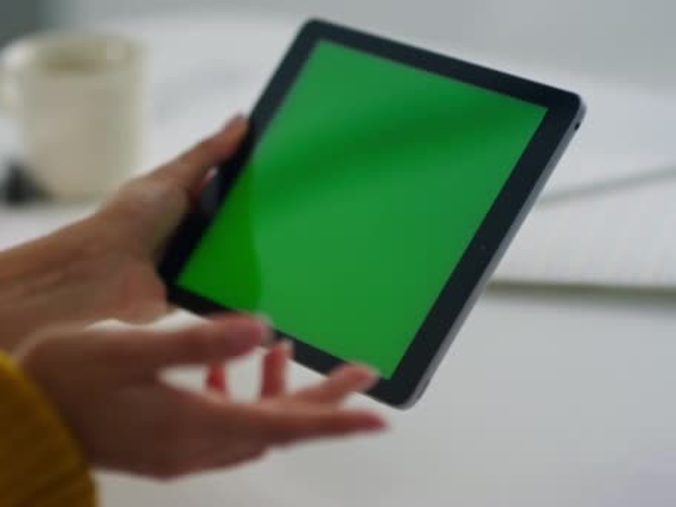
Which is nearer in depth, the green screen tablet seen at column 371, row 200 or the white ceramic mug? the green screen tablet
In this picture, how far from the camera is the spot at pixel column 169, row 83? 1226 mm
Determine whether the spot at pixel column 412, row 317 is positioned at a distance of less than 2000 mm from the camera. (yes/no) yes
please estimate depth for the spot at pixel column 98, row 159 1044 mm
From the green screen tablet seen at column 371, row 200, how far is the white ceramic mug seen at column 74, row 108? 267 mm
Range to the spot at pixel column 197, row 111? 1162 mm
